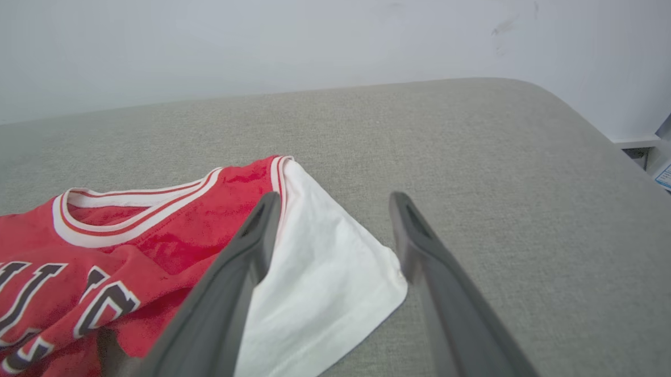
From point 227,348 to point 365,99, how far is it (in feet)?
1.151

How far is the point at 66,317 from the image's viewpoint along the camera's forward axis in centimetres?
13.4

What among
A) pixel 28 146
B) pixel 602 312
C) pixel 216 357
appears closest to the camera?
pixel 216 357

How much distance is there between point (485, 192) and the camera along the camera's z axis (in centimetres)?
23.9

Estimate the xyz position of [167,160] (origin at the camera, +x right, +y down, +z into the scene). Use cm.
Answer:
(-17.9, -3.0, 28.9)

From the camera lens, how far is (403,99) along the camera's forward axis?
363 millimetres

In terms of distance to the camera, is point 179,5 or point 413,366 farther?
point 179,5

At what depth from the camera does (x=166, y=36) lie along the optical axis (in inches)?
19.07

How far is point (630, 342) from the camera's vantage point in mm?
157

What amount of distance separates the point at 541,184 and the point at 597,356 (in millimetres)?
140

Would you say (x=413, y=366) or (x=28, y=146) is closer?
(x=413, y=366)

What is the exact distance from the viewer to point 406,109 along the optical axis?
33.8 cm

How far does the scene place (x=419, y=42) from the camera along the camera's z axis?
0.509 metres

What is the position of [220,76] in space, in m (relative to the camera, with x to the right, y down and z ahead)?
(-0.229, -0.223, 0.540)

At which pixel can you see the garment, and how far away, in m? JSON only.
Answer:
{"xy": [140, 227], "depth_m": 0.206}

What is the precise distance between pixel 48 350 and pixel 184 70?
532mm

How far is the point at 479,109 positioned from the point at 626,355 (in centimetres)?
26.5

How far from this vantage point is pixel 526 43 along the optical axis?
51.1 centimetres
